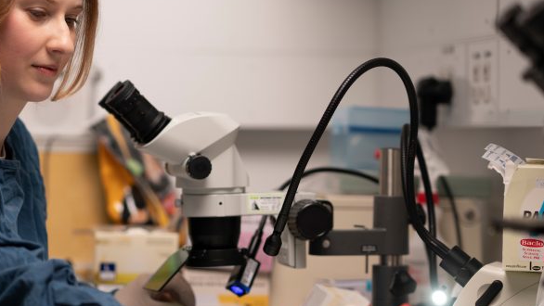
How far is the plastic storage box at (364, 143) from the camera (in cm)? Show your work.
Edges: (331, 121), (409, 121)
Physical size: about 24.5 cm
Apparent size = 409 - 331 = 78 px
Focal length: about 910 px
Depth = focal length * physical size / apparent size = 910 * 24.5 / 78 = 285.8 cm
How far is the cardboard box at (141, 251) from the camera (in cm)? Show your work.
Edges: (93, 248), (178, 248)
Physical size: about 22.6 cm
Apparent size = 178 - 93 = 85 px
Depth = focal length * physical size / apparent size = 910 * 22.6 / 85 = 242.0 cm
